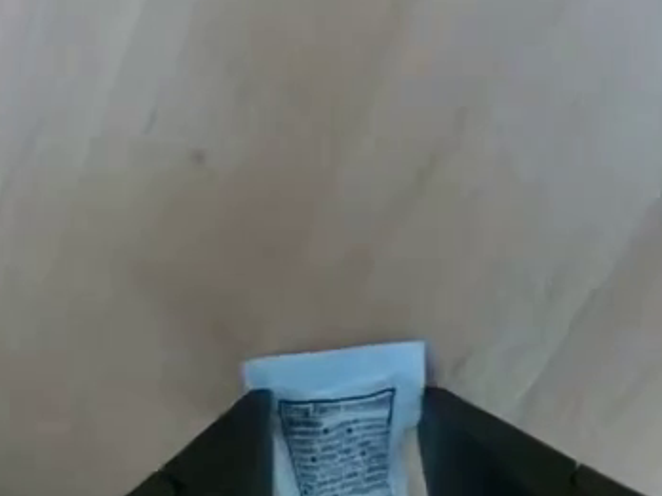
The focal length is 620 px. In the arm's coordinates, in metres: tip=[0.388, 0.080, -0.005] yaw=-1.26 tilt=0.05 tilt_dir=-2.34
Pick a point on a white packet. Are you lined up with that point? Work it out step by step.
White packet: pixel (349, 390)
Spot straight below the gripper: (341, 410)
Error right in the picture ≈ 0.000 m
Error up in the picture ≈ 0.007 m
Picture right, in the arm's axes = (cos(yaw), sin(yaw)) = (cos(-1.26), sin(-1.26)) = (0.306, -0.952)
Picture up, in the arm's axes = (-sin(yaw), cos(yaw)) = (0.952, 0.306)
Move = error right × picture right + error up × picture up = 0.000 × (0.306, -0.952) + 0.007 × (0.952, 0.306) = (0.007, 0.002) m
Goal = tip + move = (0.388, 0.080) + (0.007, 0.002) = (0.395, 0.082) m
Distance to move = √(0.007² + 0.002²) = 0.007 m
Lined up (within 0.02 m)? 0.007 < 0.02, so yes
